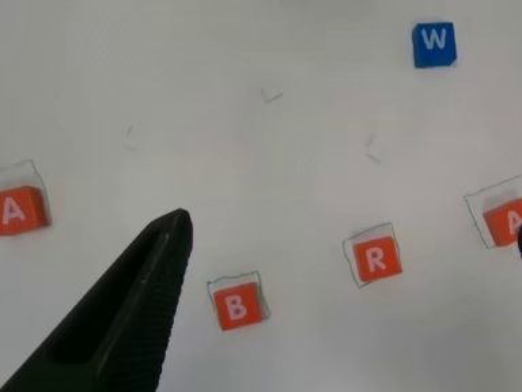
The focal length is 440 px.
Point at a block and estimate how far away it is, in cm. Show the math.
Pixel: (16, 206)
Opposite edges: (12, 190), (21, 232)
Size in pixels = sqrt((21 - 12)**2 + (232 - 190)**2) = 43 px
Physical size ~ 3.0 cm
Distance = focal length * physical size / size in pixels = 440 * 3.0 / 43 = 30.7 cm
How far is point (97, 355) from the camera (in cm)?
7.7
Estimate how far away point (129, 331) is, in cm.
8.5
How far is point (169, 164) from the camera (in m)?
0.332
